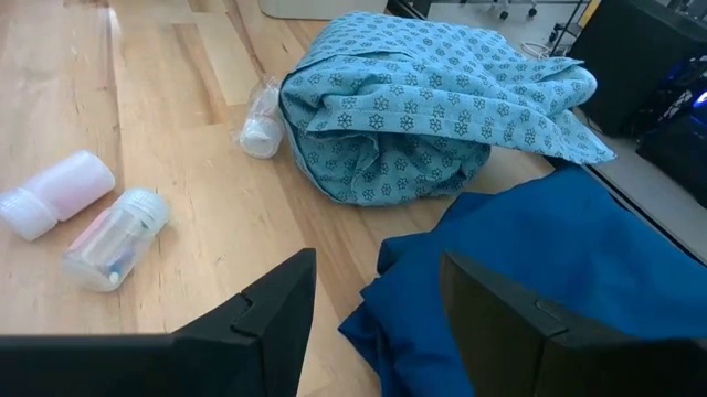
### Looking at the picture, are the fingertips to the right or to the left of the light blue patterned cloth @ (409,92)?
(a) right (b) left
b

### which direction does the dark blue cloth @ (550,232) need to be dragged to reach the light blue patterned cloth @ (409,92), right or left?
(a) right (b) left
b

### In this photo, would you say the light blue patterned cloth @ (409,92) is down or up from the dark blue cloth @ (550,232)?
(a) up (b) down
a

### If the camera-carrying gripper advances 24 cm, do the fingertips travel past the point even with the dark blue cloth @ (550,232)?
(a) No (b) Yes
b

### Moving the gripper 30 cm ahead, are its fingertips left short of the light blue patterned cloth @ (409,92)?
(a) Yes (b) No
b

